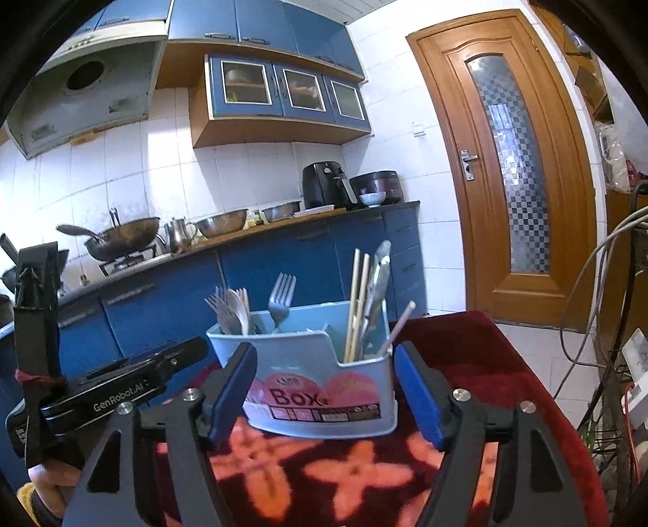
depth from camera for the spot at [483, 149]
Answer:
About 1.03 m
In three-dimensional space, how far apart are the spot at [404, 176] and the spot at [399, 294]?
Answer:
About 0.77 m
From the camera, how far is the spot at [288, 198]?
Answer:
About 1.45 m
